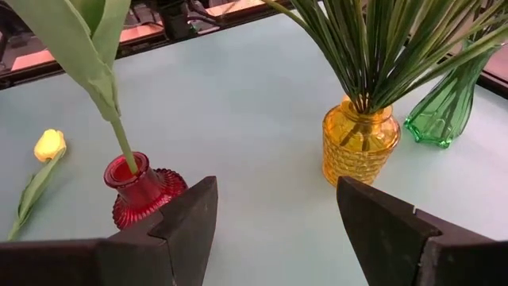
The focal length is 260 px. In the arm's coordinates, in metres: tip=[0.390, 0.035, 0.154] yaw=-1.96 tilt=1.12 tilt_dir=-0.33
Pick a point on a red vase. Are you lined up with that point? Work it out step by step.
Red vase: pixel (143, 191)
Where the gripper would land, going straight down: below the image
Error right in the image: about -0.094 m
Error up in the image: about 0.033 m
Image right, in the arm's axes = (cos(yaw), sin(yaw)) = (cos(-1.96), sin(-1.96)) = (-0.379, -0.925)
Image up, in the arm's axes = (-sin(yaw), cos(yaw)) = (0.925, -0.379)
Move = error right * image right + error up * image up = -0.094 * (-0.379, -0.925) + 0.033 * (0.925, -0.379) = (0.066, 0.074) m
New position = tip + move = (0.390, 0.035) + (0.066, 0.074) = (0.456, 0.109) m
Distance to move = sqrt(0.066^2 + 0.074^2) = 0.099 m
Lined up (within 0.02 m)? 0.099 >= 0.02, so no
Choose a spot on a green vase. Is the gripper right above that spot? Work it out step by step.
Green vase: pixel (444, 111)
Where the gripper would land, going straight down: below the image
Error right in the image: about 0.186 m
Error up in the image: about 0.164 m
Image right, in the arm's axes = (cos(yaw), sin(yaw)) = (cos(-1.96), sin(-1.96)) = (-0.379, -0.925)
Image up, in the arm's axes = (-sin(yaw), cos(yaw)) = (0.925, -0.379)
Move = error right * image right + error up * image up = 0.186 * (-0.379, -0.925) + 0.164 * (0.925, -0.379) = (0.081, -0.234) m
New position = tip + move = (0.390, 0.035) + (0.081, -0.234) = (0.471, -0.199) m
Distance to move = sqrt(0.081^2 + (-0.234)^2) = 0.248 m
Lined up (within 0.02 m)? 0.248 >= 0.02, so no
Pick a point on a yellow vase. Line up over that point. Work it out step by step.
Yellow vase: pixel (359, 138)
Where the gripper would land, going straight down: below the image
Error right in the image: about 0.071 m
Error up in the image: about 0.101 m
Image right, in the arm's axes = (cos(yaw), sin(yaw)) = (cos(-1.96), sin(-1.96)) = (-0.379, -0.925)
Image up, in the arm's axes = (-sin(yaw), cos(yaw)) = (0.925, -0.379)
Move = error right * image right + error up * image up = 0.071 * (-0.379, -0.925) + 0.101 * (0.925, -0.379) = (0.067, -0.104) m
New position = tip + move = (0.390, 0.035) + (0.067, -0.104) = (0.457, -0.069) m
Distance to move = sqrt(0.067^2 + (-0.104)^2) = 0.124 m
Lined up before the move (within 0.02 m)? 0.124 >= 0.02, so no
